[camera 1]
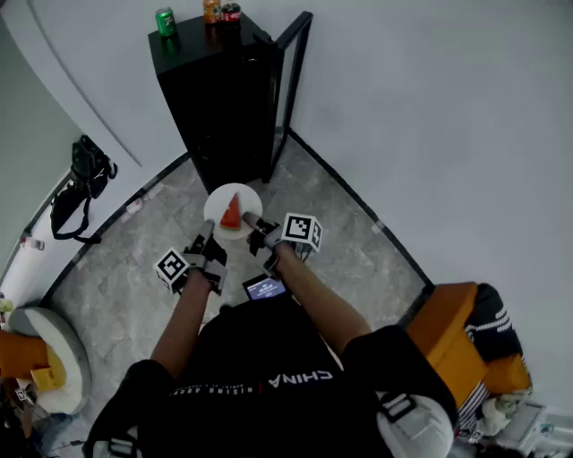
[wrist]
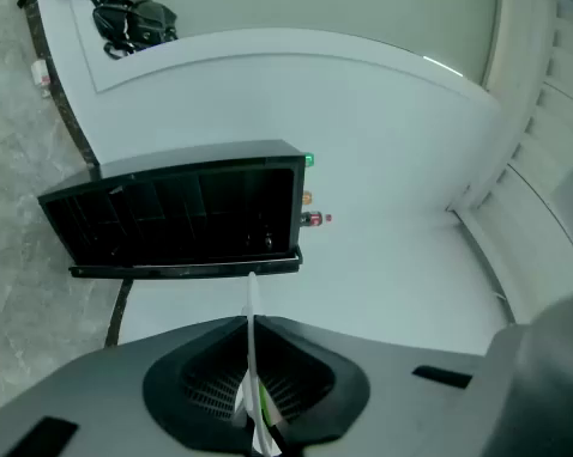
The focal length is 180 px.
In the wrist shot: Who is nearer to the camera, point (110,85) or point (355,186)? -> Point (110,85) sits closer.
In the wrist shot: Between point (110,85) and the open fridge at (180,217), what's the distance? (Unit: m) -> Straight line: 0.730m.
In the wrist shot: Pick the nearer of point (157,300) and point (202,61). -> That's point (202,61).
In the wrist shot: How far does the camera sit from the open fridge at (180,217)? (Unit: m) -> Around 0.854m.
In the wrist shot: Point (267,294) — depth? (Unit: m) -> Approximately 0.957m.
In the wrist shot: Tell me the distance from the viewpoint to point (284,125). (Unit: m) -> Depth: 0.742m.
